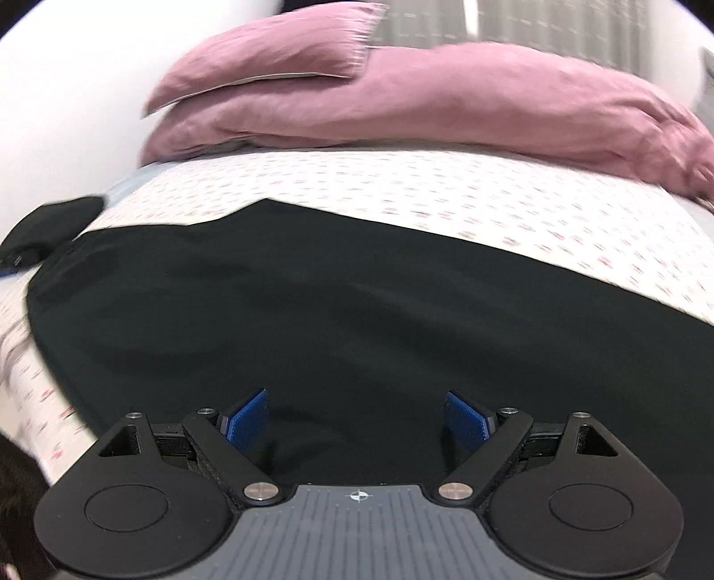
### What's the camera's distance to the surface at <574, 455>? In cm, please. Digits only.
6.1

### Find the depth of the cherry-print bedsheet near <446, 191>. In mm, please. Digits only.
402

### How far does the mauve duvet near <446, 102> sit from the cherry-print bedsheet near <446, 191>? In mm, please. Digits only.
244

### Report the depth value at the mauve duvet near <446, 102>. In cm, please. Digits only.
49.5

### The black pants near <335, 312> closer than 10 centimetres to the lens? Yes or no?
no

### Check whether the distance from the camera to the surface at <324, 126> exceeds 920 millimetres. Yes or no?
no

